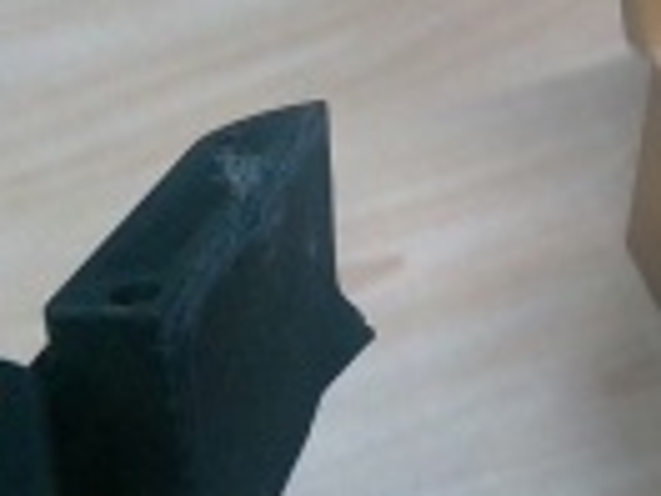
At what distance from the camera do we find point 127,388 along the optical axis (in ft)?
0.249

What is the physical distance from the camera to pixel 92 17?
0.354 m

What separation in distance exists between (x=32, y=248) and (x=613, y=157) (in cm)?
15.7

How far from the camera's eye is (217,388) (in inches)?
3.16

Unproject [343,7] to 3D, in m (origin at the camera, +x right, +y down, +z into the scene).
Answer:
(0.005, -0.075, 0.343)

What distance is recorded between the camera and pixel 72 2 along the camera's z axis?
1.179 feet

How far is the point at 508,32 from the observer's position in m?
0.329

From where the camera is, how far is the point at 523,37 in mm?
326

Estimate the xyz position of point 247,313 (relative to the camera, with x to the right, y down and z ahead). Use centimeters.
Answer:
(-0.6, 0.5, 8.5)

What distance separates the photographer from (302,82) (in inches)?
12.95

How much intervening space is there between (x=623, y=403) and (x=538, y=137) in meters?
0.084

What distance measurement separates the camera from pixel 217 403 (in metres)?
0.080

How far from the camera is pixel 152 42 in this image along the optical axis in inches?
13.58

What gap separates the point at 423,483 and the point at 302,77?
0.430 feet

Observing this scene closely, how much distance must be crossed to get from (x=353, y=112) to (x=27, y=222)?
9.2cm

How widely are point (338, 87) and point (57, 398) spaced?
10.05 inches

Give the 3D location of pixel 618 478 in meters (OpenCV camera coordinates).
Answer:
(0.067, 0.054, 0.249)
